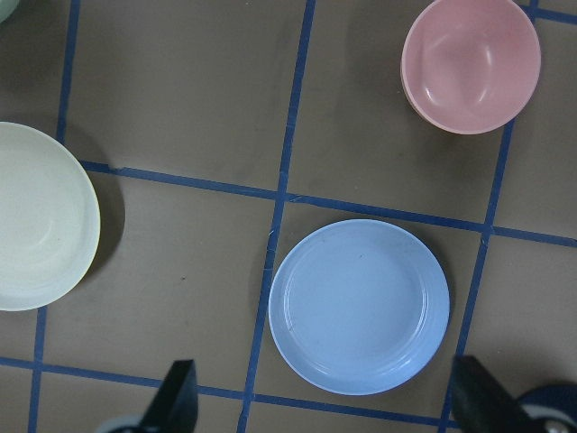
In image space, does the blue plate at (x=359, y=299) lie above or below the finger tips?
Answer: above
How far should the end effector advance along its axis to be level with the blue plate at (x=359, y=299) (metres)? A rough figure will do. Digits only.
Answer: 0.32
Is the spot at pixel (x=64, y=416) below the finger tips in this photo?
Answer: yes
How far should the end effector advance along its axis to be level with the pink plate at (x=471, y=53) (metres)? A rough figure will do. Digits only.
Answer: 0.30
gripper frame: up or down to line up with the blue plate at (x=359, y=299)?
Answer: down
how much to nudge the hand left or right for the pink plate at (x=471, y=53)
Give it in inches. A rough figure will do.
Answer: right: 7
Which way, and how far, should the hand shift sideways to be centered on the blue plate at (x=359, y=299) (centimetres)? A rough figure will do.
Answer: right: 7
